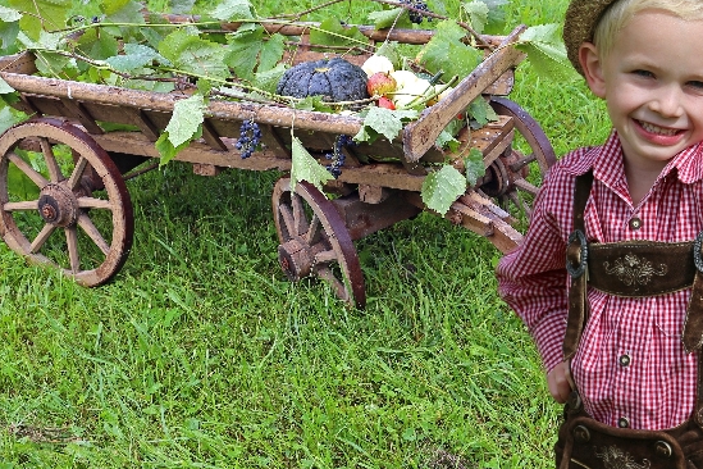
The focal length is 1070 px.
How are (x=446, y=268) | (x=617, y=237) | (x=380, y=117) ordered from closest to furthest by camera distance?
(x=617, y=237) < (x=380, y=117) < (x=446, y=268)

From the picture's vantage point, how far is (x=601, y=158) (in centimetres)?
222

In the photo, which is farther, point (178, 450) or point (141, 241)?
point (141, 241)

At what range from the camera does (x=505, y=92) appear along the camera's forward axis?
499cm

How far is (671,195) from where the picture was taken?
2118 mm

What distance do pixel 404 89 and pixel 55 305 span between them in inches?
76.3

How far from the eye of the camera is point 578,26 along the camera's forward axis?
2154 millimetres

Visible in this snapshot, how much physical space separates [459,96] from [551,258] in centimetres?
214

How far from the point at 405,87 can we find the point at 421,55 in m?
0.28

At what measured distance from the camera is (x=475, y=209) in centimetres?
447

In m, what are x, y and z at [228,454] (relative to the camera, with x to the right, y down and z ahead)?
(-0.48, 0.86, 4.19)

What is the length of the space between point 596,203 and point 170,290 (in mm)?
3189

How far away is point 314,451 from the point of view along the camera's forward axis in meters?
4.16

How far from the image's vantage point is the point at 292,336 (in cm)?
470

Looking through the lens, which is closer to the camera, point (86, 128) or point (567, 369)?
point (567, 369)

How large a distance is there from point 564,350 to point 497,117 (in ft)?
9.44

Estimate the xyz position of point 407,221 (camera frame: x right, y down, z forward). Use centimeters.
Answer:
(29, -7, 542)

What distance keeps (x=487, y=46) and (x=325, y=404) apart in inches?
77.9

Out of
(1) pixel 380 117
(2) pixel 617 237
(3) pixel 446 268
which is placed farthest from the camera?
(3) pixel 446 268

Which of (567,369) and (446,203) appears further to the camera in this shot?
(446,203)

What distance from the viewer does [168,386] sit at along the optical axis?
4.61 metres

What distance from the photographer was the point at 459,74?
189 inches

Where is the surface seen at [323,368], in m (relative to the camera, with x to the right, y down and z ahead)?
(-0.12, 0.57, 4.52)
